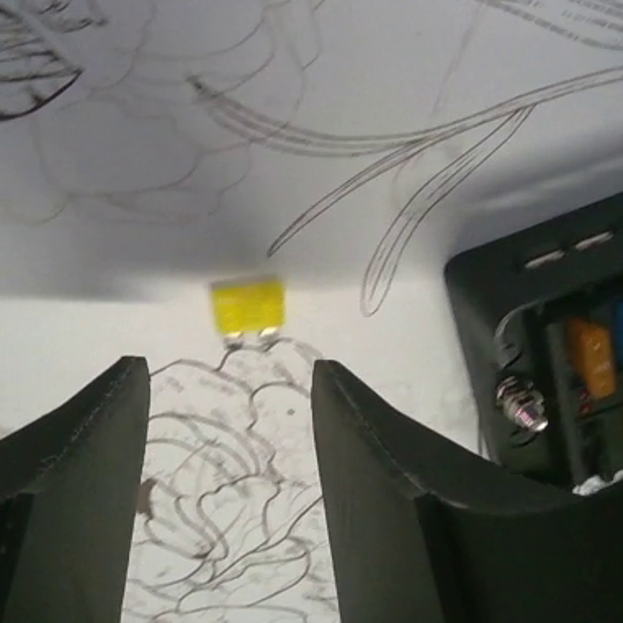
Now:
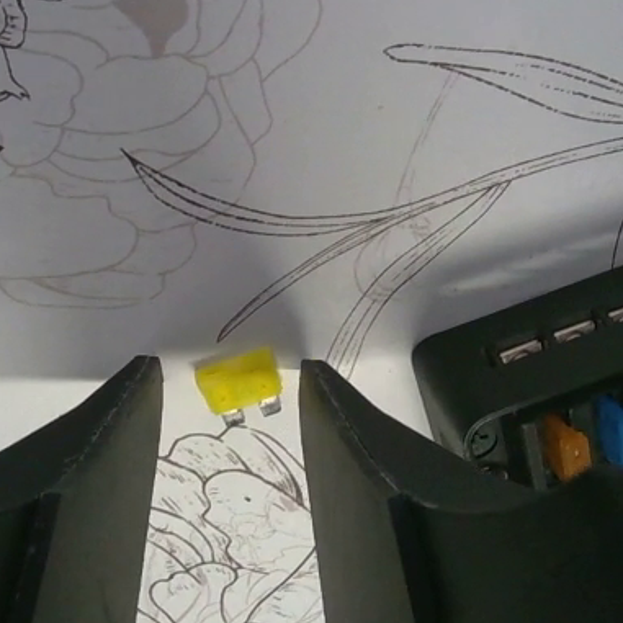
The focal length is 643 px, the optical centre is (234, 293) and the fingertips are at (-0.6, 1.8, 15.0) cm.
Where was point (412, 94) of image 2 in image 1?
[447, 22]
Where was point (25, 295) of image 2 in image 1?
[95, 211]
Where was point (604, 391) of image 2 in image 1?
[622, 294]
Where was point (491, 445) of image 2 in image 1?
[518, 353]
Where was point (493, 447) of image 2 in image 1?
[520, 355]
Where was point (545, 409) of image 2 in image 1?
[568, 312]
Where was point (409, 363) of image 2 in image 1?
[441, 279]
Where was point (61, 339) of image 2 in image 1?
[125, 256]
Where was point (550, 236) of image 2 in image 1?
[572, 157]
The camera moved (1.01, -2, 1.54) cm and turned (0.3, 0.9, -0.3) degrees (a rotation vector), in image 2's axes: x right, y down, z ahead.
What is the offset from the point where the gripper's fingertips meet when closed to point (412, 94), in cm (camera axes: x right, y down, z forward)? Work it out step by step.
Same point in image 1: (447, 22)
Lens distortion: small
Corrected for the turn = (447, 22) rotated by (-0.3, -0.9, 0.3) degrees = (437, 28)
Disparity in y = 28 - 94 = -66 px
Pixels from centre = 28 - 293 = -265 px
Depth = (focal length × move down - pixels from centre × move ahead) / disparity = (643 × (-2) - (-265) × 1.54) / (-66) = (-1286 - (-408.1)) / (-66) = -877.9 / (-66) = 13.3 cm
Right of the camera = (x - centre x) × depth / focal length = (412 - 234) × 13.3 / 643 = 3.7 cm
Down from the camera = (y - centre y) × depth / focal length = (94 - 293) × 13.3 / 643 = -4.1 cm
Offset = (right, down, depth) - fingertips = (3.7, -4.1, 13.3) - (-0.6, 1.8, 15.0) = (4.3, -5.9, -1.7) cm
Between the fingers? no
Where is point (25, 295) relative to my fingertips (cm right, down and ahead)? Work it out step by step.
Same point in image 1: (95, 211)
Lens distortion: small
Corrected for the turn = (95, 211) rotated by (-0.3, -0.9, 0.3) degrees = (85, 213)
Disparity in y = 213 - 295 = -82 px
Pixels from centre = 213 - 293 = -80 px
Depth = (focal length × move down - pixels from centre × move ahead) / disparity = (643 × (-2) - (-80) × 1.54) / (-82) = (-1286 - (-123.2)) / (-82) = -1162.8 / (-82) = 14.2 cm
Right of the camera = (x - centre x) × depth / focal length = (25 - 234) × 14.2 / 643 = -4.6 cm
Down from the camera = (y - centre y) × depth / focal length = (295 - 293) × 14.2 / 643 = 0.0 cm
Offset = (right, down, depth) - fingertips = (-4.6, 0.0, 14.2) - (-0.6, 1.8, 15.0) = (-4.0, -1.8, -0.8) cm
Between the fingers? maybe
